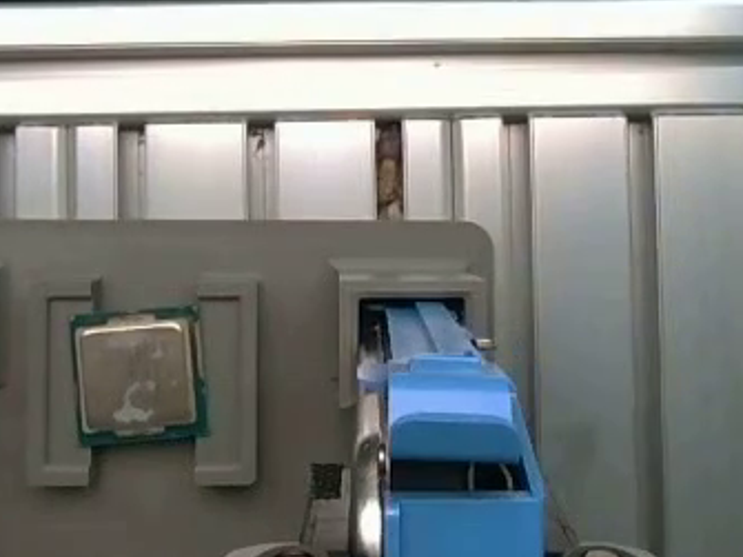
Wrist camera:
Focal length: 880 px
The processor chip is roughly 35mm across.
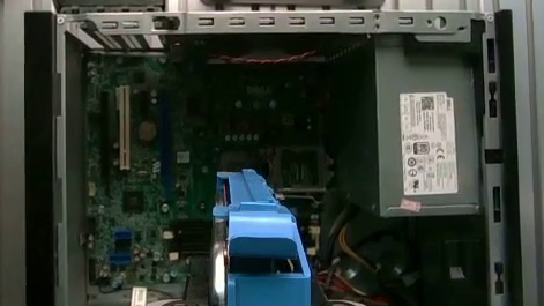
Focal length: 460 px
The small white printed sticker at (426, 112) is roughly 42mm across.
